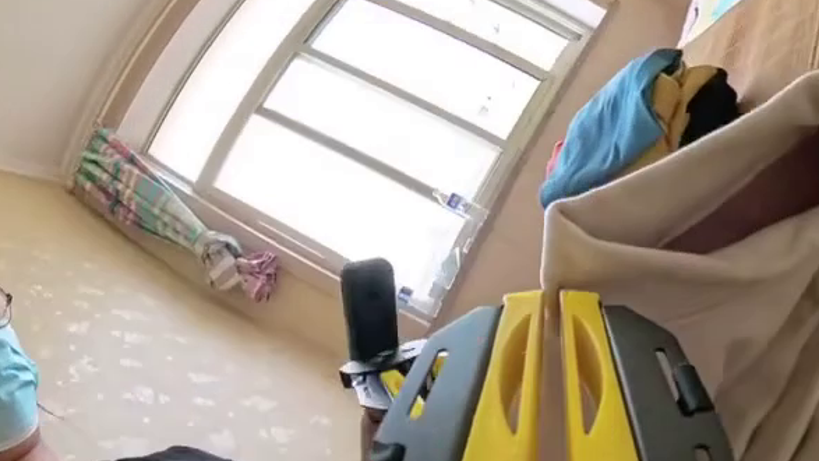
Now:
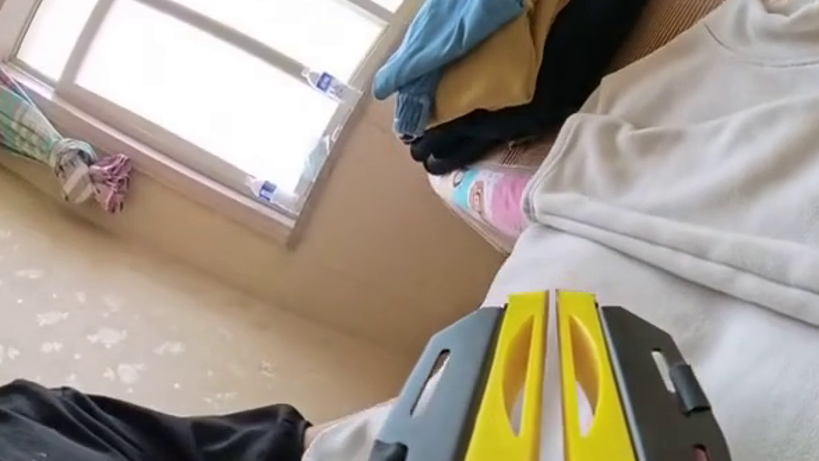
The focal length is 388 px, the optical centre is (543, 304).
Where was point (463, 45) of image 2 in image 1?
[620, 163]
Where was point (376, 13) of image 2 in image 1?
[487, 139]
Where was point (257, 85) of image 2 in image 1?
[392, 203]
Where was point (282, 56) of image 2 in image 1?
[412, 179]
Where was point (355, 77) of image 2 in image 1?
[478, 196]
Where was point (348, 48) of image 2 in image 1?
[468, 171]
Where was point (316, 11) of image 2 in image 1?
[438, 139]
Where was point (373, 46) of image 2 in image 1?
[492, 168]
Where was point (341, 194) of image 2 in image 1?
[473, 299]
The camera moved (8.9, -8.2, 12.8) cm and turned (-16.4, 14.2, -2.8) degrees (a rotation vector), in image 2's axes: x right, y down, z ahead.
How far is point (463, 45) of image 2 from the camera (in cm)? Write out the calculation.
Match in image 1: (620, 163)
Lens distortion: too large to triangulate
Depth: about 38.6 cm
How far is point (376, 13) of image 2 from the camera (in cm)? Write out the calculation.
Match in image 1: (487, 139)
Lens distortion: too large to triangulate
Depth: about 123.6 cm
